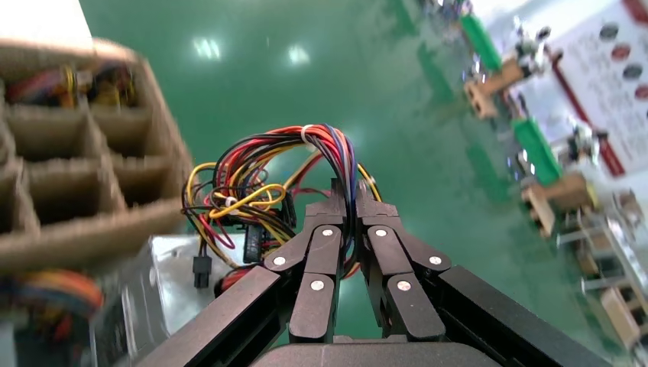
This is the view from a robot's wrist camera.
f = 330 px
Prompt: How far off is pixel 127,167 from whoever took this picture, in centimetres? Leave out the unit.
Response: 46.1

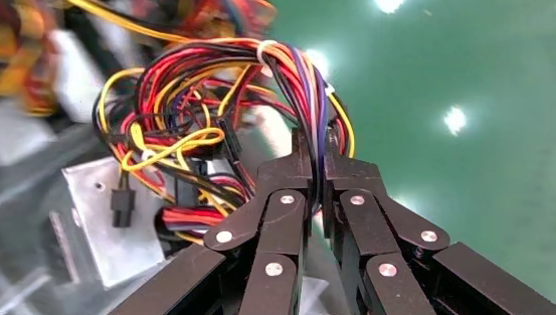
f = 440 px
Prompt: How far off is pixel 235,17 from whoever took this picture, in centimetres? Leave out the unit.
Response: 30.2

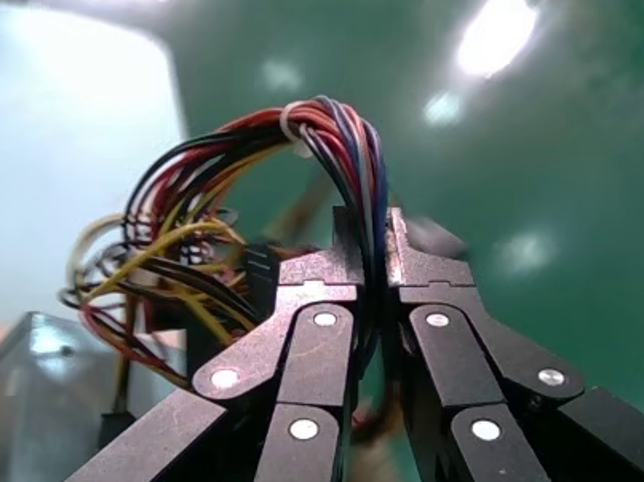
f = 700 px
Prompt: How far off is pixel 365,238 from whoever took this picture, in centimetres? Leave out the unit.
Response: 14.3

